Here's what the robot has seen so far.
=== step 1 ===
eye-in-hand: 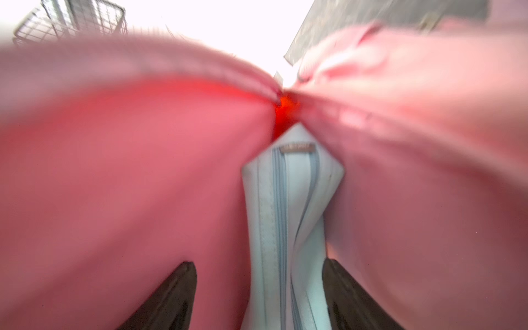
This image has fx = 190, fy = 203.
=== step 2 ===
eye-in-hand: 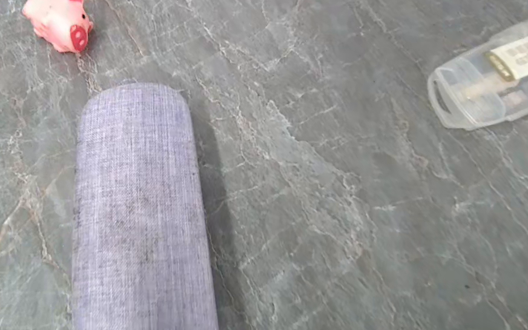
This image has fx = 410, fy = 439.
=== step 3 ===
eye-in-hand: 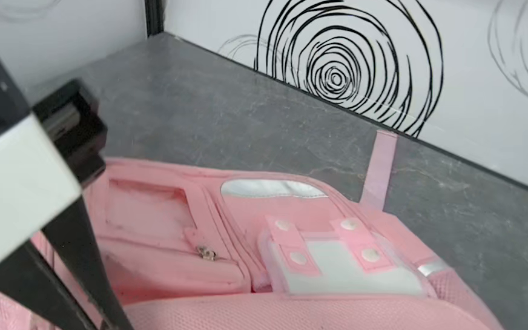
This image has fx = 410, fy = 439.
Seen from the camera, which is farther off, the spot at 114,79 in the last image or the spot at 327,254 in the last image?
The spot at 114,79 in the last image
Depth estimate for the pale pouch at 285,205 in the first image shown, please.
10.6cm
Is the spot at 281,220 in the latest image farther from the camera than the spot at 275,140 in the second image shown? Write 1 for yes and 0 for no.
1
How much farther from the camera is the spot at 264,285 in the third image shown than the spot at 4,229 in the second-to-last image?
9.2cm
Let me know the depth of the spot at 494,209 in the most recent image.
53.6cm
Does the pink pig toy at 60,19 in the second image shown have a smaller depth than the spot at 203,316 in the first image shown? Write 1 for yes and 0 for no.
0
